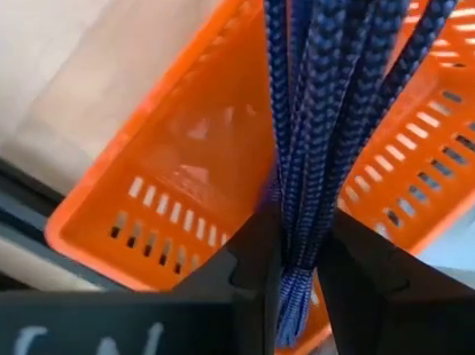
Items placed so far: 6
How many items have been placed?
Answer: 6 items have been placed so far.
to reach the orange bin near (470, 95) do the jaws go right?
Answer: yes
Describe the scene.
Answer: A dark gripper holds a bundle of braided blue cord above an orange plastic basket with slotted sides. The basket rests on a pale surface, and the image is slightly blurry.
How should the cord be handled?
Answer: Keep the strands gripped together and lower them gently so they don't snag or tangle.
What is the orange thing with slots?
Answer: It is a plastic basket.
